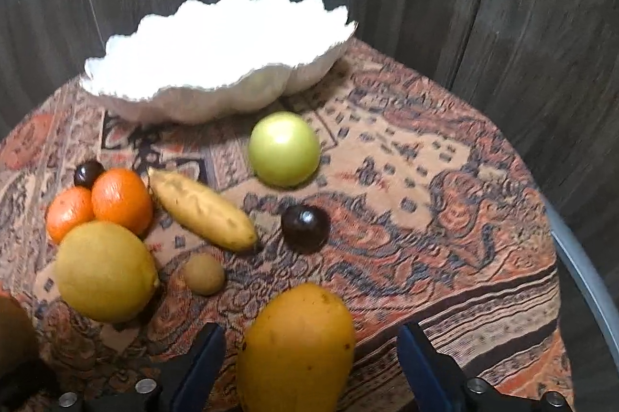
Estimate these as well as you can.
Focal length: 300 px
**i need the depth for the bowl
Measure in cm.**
28.5

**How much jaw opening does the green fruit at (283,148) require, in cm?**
4.5

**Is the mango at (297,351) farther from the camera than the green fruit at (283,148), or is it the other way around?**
green fruit

